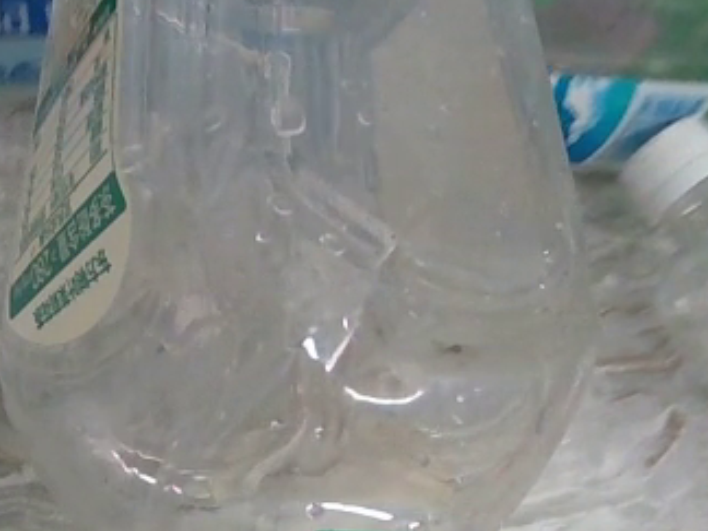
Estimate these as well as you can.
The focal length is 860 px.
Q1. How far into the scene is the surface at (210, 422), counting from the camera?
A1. roughly 8.2 centimeters

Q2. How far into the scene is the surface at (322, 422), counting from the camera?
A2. roughly 8.2 centimeters

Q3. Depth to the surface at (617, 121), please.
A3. roughly 27.9 centimeters

